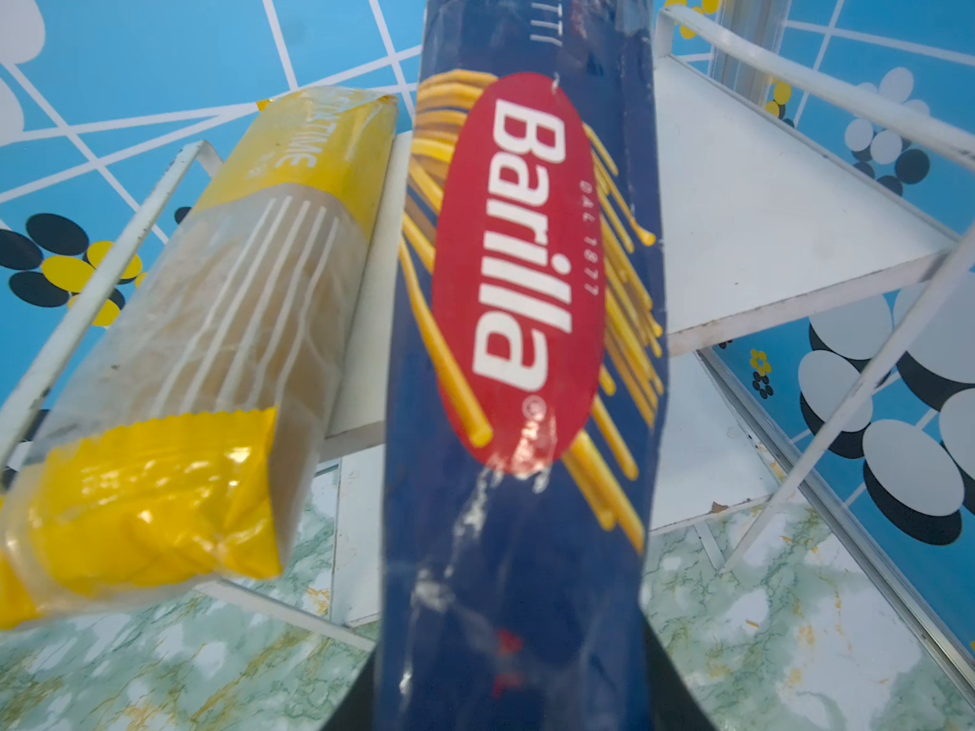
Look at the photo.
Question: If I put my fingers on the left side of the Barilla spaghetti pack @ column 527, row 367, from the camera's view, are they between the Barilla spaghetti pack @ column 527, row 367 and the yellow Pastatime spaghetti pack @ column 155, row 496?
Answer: Yes.

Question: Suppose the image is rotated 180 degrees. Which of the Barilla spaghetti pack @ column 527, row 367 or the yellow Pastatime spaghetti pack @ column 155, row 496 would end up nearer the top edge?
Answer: The yellow Pastatime spaghetti pack.

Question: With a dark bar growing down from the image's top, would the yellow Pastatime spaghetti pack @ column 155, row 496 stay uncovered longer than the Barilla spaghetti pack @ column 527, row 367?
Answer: Yes.

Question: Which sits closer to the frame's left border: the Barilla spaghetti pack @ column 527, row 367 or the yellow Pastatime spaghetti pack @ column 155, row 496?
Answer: The yellow Pastatime spaghetti pack.

